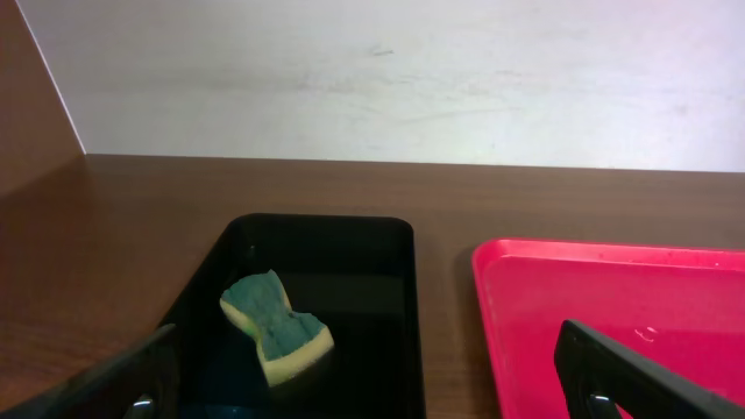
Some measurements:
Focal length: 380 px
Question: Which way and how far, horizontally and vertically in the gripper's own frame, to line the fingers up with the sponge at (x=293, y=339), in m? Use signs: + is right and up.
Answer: [-0.056, -0.130]

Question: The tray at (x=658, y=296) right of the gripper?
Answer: yes

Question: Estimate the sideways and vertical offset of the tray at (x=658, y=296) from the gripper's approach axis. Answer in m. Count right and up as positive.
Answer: [0.269, -0.155]

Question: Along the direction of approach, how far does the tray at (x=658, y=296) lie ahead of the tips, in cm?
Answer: 21.0

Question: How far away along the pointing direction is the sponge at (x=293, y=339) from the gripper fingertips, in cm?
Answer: 13.2

